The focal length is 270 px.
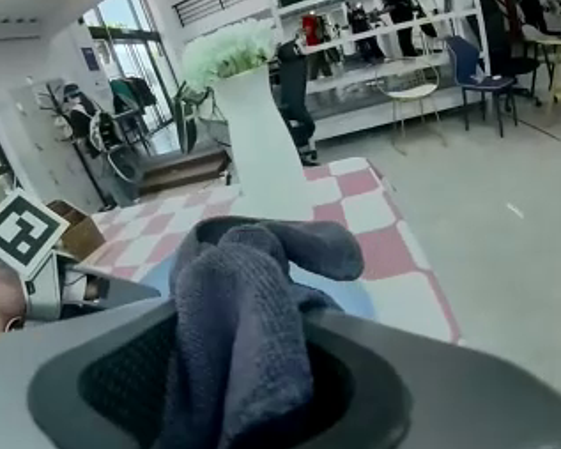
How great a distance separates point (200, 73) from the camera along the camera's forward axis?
250 millimetres

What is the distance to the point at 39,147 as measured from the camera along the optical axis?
2.199m

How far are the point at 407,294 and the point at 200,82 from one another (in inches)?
12.42

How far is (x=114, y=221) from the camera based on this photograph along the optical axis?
607mm

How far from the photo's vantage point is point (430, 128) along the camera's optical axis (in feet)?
8.067

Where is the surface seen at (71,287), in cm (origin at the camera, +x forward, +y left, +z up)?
(20.1, 18.5, -6.6)

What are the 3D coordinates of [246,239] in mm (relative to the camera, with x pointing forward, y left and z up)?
(106, 13, -6)

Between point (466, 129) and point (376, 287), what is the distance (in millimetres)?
2688

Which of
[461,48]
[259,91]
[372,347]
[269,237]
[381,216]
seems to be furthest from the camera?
[461,48]

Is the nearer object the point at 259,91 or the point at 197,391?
the point at 197,391

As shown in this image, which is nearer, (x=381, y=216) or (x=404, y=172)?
(x=381, y=216)

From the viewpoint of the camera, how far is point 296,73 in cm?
191.7

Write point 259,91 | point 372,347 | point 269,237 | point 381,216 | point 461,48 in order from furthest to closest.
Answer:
point 461,48 → point 381,216 → point 259,91 → point 269,237 → point 372,347

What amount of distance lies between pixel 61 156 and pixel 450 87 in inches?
170.74

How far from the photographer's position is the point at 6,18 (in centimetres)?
163.1

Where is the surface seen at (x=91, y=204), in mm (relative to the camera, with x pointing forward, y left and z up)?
(2852, 2361, 176)

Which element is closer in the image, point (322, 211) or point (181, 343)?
point (181, 343)

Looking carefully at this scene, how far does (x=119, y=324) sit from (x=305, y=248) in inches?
3.00

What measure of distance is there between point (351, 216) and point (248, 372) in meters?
0.349

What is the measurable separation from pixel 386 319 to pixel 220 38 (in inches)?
12.94

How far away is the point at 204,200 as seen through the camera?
0.579 metres

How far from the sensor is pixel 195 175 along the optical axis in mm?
2780

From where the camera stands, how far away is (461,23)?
2.088 metres
